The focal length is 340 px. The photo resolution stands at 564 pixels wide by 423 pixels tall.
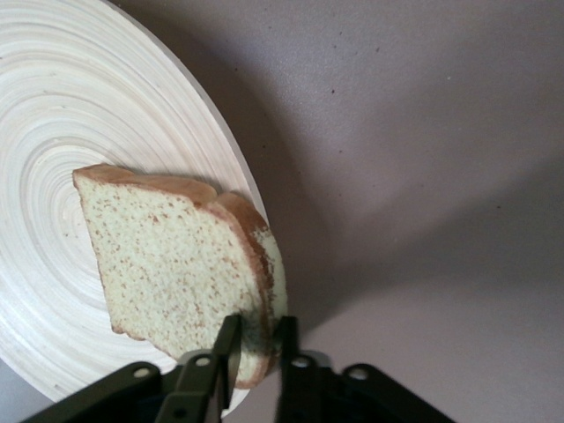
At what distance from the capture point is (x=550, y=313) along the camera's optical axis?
0.159m

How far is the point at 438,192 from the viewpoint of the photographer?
0.159 m

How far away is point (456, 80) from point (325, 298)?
0.419ft

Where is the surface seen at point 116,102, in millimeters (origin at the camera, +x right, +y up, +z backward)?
(-90, 59, -181)

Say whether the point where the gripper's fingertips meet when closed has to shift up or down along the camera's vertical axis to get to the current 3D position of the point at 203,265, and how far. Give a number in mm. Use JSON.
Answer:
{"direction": "up", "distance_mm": 36}

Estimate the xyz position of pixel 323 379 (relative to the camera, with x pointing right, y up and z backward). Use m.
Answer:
(0.013, -0.054, -0.111)

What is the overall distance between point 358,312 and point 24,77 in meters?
0.236

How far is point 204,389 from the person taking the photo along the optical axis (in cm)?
10.3

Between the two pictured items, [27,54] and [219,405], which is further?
[27,54]

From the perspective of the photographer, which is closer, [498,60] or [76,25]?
[498,60]

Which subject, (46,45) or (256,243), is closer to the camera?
(256,243)

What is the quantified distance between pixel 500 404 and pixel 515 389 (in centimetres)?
1.3

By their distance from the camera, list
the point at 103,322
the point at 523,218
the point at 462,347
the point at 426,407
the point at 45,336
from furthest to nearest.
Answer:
1. the point at 45,336
2. the point at 103,322
3. the point at 462,347
4. the point at 523,218
5. the point at 426,407

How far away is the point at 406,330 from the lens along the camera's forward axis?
18.6 cm

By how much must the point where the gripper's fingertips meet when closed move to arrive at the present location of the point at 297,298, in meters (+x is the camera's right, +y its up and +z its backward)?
(0.019, 0.009, -0.039)

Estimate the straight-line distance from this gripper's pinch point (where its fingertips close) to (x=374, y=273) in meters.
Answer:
0.068

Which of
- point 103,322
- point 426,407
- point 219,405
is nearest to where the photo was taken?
point 426,407

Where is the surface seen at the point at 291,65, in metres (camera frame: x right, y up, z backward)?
(0.003, 0.071, -0.163)

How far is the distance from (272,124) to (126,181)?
0.081 m

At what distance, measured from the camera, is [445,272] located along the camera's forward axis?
16.9cm

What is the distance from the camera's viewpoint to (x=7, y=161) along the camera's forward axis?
0.768 ft

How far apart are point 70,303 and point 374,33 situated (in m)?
0.280

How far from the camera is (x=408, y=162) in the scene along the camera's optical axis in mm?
159

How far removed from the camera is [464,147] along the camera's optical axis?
149mm

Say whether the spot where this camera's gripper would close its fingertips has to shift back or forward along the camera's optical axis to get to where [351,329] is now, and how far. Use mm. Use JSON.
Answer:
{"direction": "forward", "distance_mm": 33}

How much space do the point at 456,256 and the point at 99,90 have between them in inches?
8.01

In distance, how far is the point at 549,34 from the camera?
129 mm
